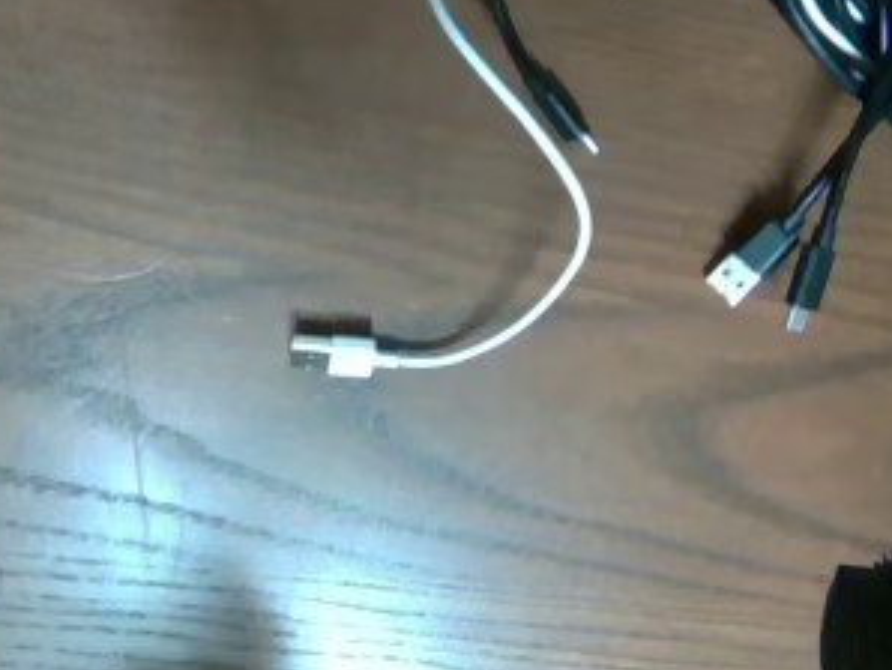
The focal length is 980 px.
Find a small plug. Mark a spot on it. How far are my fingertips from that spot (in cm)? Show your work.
Where the fingertips would meet: pixel (386, 608), depth: about 9.5 cm
Small plug: pixel (758, 258), depth: about 31.2 cm
Forward = object depth - fingertip depth = 31.2 - 9.5 = 21.7 cm
Right of the fingertips: about 11.7 cm
Down from the fingertips: about -3.6 cm
Distance = sqrt(forward^2 + right^2 + down^2) = sqrt(21.7^2 + 11.7^2 + (-3.6)^2) = 24.9 cm
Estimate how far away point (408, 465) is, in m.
0.31
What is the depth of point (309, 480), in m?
0.31
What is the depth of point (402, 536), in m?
0.32
